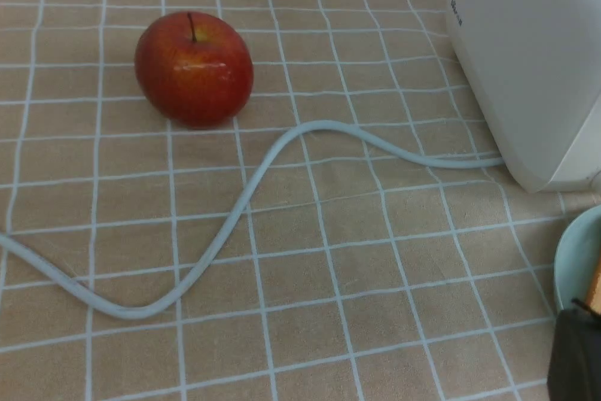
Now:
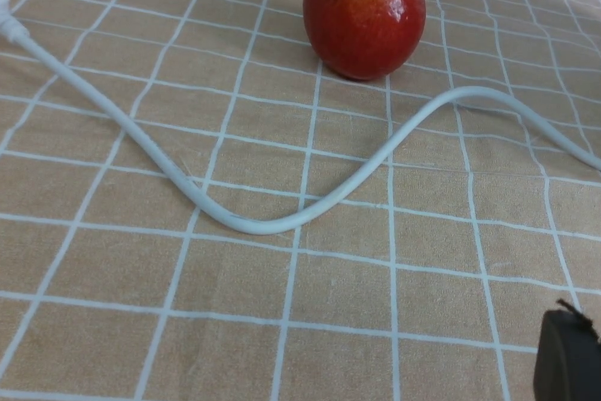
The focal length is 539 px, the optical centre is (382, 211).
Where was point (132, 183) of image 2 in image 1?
[27, 299]
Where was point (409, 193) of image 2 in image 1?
[269, 236]
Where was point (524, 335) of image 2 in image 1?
[371, 340]
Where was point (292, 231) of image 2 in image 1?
[173, 305]
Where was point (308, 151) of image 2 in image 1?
[174, 219]
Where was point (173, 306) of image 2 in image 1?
[93, 399]
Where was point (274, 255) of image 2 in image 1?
[163, 332]
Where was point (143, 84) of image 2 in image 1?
[9, 190]
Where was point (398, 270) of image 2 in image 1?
[268, 314]
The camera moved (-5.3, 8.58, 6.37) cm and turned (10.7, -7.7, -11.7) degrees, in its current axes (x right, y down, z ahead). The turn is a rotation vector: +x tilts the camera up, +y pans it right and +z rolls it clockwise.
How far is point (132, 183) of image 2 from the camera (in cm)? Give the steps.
Same point in image 1: (27, 299)
Lens distortion: small
Corrected for the turn = (27, 299) rotated by (-10.7, 7.7, 11.7) degrees = (93, 330)
Parallax in y = 330 - 183 = 147 px
Pixels from centre = 330 - 211 = 119 px
Depth = (focal length · move down - pixels from centre · move ahead) / parallax = (539 · 8.58 - 119 · 6.37) / 147 = (4624.62 - 758.03) / 147 = 3866.59 / 147 = 26.3 cm
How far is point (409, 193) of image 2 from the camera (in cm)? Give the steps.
Same point in image 1: (269, 236)
Lens distortion: small
Corrected for the turn = (269, 236) rotated by (-10.7, 7.7, 11.7) degrees = (328, 320)
Parallax in y = 320 - 193 = 127 px
Pixels from centre = 320 - 211 = 109 px
Depth = (focal length · move down - pixels from centre · move ahead) / parallax = (539 · 8.58 - 109 · 6.37) / 127 = (4624.62 - 694.33) / 127 = 3930.29 / 127 = 30.9 cm
